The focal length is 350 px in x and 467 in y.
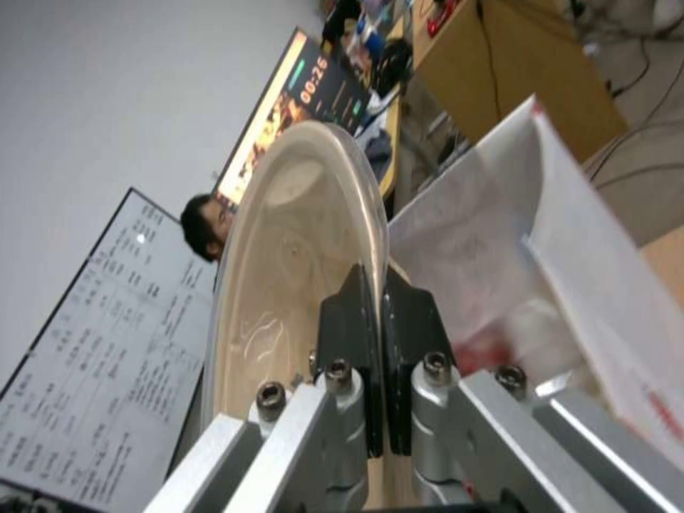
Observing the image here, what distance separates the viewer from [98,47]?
2.463m

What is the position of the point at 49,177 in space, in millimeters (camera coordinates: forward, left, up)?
(2086, 1769, 368)

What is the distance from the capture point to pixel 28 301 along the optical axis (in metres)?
1.878

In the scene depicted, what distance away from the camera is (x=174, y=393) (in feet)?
7.014

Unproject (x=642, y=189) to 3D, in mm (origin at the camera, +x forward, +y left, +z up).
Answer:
(1224, -1074, 181)

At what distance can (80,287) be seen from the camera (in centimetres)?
199.5

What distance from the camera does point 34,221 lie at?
6.513ft

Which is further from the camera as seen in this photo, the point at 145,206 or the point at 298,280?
the point at 145,206

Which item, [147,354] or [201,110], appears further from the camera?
[201,110]

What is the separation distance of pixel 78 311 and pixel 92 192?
59.3 cm

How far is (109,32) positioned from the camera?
253.7 centimetres

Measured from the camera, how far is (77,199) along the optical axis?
2134 mm

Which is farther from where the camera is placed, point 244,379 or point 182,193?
point 182,193

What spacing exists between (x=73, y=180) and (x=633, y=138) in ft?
9.583

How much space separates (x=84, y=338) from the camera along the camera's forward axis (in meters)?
1.959

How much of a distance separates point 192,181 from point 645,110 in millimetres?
2594

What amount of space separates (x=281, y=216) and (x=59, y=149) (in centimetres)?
264.9

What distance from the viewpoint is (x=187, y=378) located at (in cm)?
219.6

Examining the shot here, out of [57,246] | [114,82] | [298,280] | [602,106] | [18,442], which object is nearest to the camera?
[298,280]

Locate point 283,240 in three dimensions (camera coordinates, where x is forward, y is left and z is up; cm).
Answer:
(20.7, 3.4, 0.8)

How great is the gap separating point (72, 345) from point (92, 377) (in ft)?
0.562

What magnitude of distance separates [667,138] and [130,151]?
2.871 meters

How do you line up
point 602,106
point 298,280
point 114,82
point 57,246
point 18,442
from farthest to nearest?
point 114,82
point 57,246
point 18,442
point 602,106
point 298,280
